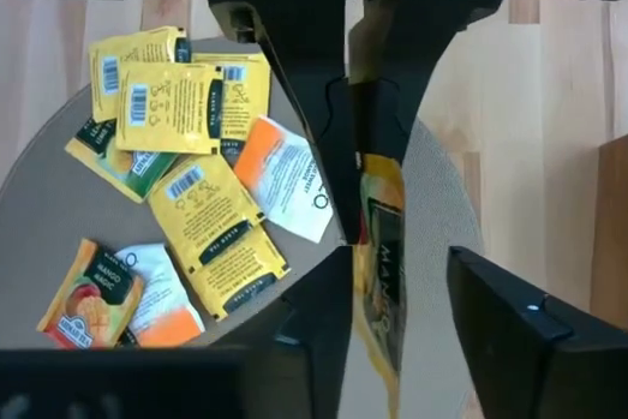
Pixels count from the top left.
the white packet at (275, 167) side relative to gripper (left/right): left
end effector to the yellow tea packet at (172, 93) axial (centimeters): 19
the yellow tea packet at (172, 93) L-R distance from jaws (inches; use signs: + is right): -6
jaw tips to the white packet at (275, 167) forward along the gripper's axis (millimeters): 171
